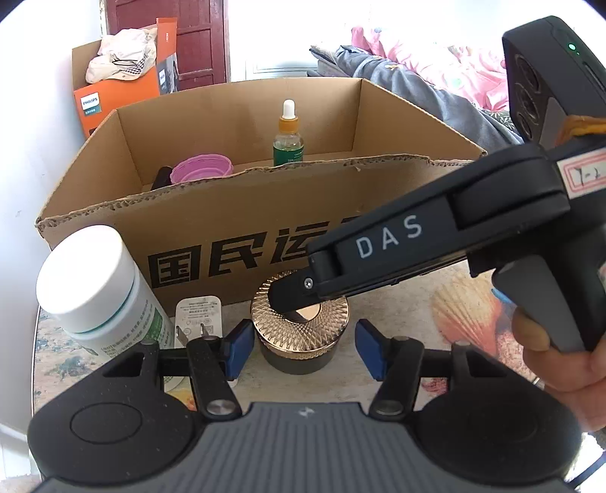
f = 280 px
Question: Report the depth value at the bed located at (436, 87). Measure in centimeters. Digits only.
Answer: 54.3

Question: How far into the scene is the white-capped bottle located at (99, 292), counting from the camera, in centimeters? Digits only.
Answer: 8.7

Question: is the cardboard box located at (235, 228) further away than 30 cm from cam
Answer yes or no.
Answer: No

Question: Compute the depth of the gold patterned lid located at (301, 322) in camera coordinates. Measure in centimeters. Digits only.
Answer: 14.6

